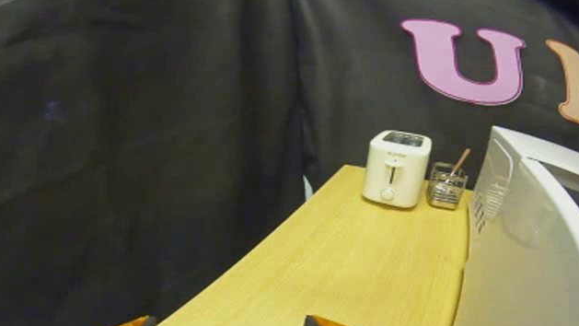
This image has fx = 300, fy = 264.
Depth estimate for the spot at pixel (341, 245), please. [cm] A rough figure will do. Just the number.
46
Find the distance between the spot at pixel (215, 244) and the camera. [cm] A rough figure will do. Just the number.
60
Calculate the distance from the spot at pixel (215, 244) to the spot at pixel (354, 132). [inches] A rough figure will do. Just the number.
20
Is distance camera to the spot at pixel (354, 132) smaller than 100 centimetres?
yes
